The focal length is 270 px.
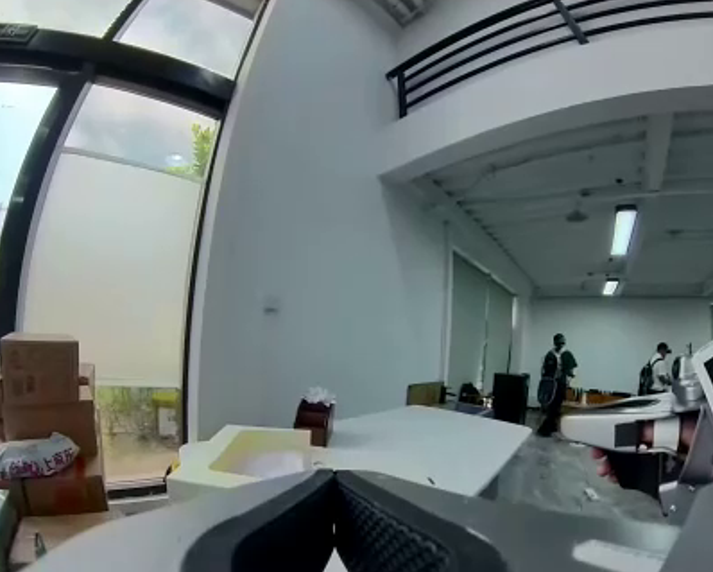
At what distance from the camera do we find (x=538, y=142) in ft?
6.029

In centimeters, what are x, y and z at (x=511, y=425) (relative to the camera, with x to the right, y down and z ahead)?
(67.8, 56.4, 98.5)

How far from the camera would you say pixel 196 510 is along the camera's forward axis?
56mm

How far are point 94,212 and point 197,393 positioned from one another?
110.9cm

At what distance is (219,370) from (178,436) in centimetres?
58.8

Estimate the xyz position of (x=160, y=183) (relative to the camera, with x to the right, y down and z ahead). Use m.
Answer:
(-1.090, -0.633, 1.319)

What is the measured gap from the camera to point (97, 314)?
101.7 cm

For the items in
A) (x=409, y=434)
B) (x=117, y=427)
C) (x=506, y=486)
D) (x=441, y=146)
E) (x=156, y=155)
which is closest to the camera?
(x=409, y=434)

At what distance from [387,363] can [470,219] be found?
2112 mm

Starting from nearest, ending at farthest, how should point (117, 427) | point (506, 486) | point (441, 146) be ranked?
1. point (117, 427)
2. point (441, 146)
3. point (506, 486)

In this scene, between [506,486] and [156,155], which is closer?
[156,155]

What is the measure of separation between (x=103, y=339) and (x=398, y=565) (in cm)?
161.8

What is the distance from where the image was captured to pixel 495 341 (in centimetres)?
435.2

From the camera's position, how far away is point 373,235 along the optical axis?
6.684 feet

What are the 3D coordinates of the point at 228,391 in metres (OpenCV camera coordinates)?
(-0.623, 0.501, 1.154)

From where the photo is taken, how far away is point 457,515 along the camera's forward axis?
6.0 centimetres

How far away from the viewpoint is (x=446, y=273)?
2.819 m

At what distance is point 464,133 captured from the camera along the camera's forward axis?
1.680m

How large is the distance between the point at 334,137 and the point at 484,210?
6.458ft

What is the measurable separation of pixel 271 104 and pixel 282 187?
55.8 centimetres

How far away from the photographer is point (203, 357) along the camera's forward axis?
3.595 ft

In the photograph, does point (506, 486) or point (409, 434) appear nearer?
point (409, 434)

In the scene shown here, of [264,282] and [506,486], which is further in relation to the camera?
[506,486]
